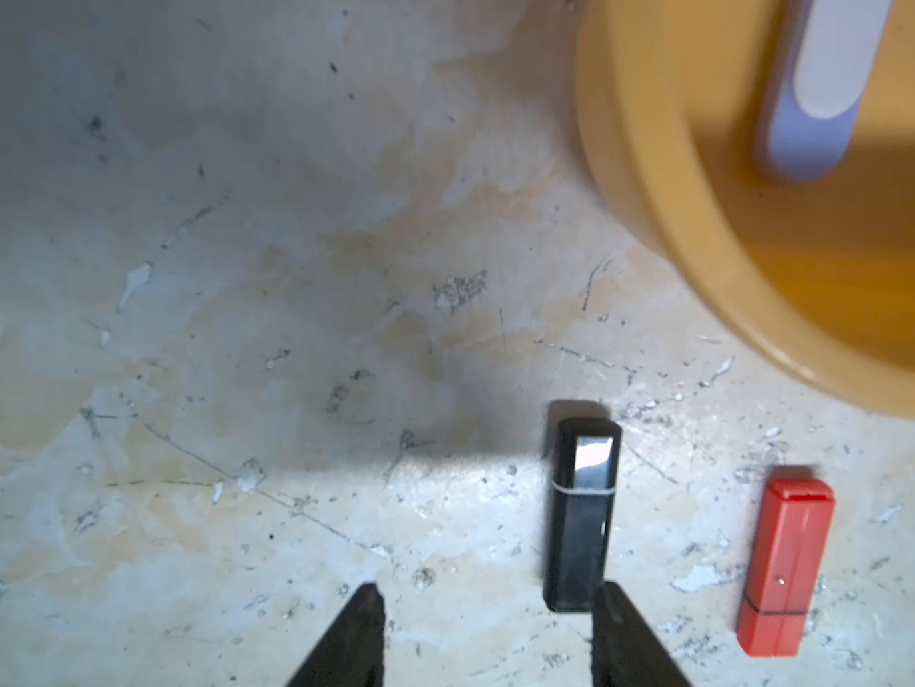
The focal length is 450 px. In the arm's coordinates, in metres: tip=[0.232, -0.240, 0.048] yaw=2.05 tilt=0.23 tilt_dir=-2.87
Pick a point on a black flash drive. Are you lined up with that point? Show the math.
Black flash drive: at (578, 522)
Where the gripper would land: (497, 498)
Error right in the picture ≈ 0.022 m
Error up in the picture ≈ -0.003 m
Picture right, in the arm's axes = (cos(yaw), sin(yaw)) = (cos(2.05), sin(2.05)) = (-0.461, 0.887)
Picture up, in the arm's axes = (-sin(yaw), cos(yaw)) = (-0.887, -0.461)
Move = error right · picture right + error up · picture up = 0.022 · (-0.461, 0.887) + (-0.003) · (-0.887, -0.461) = (-0.007, 0.021) m
New position = tip + move = (0.232, -0.240) + (-0.007, 0.021) = (0.225, -0.219) m
Distance to move = √((-0.007)² + 0.021²) = 0.022 m
Lined up (within 0.02 m)? 0.022 ≥ 0.02, so no
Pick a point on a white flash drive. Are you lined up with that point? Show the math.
White flash drive: at (825, 66)
Where the gripper would land: (497, 498)
Error right in the picture ≈ 0.071 m
Error up in the picture ≈ 0.105 m
Picture right, in the arm's axes = (cos(yaw), sin(yaw)) = (cos(2.05), sin(2.05)) = (-0.461, 0.887)
Picture up, in the arm's axes = (-sin(yaw), cos(yaw)) = (-0.887, -0.461)
Move = error right · picture right + error up · picture up = 0.071 · (-0.461, 0.887) + 0.105 · (-0.887, -0.461) = (-0.126, 0.015) m
New position = tip + move = (0.232, -0.240) + (-0.126, 0.015) = (0.106, -0.225) m
Distance to move = √((-0.126)² + 0.015²) = 0.127 m
Lined up (within 0.02 m)? 0.127 ≥ 0.02, so no
